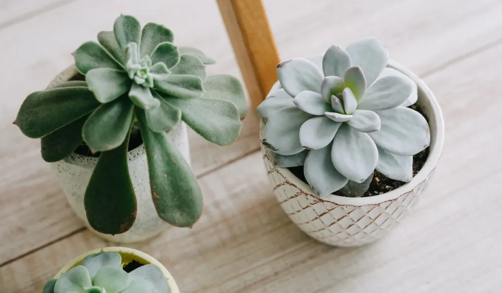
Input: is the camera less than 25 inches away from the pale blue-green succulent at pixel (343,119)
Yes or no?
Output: Yes.
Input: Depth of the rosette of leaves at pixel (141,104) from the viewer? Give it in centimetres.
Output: 39 centimetres.
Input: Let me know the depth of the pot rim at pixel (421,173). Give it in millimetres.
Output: 442 millimetres.
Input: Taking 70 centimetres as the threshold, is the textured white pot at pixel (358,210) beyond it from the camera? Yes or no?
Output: No.
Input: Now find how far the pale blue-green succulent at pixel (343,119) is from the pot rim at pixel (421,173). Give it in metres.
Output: 0.06 metres.
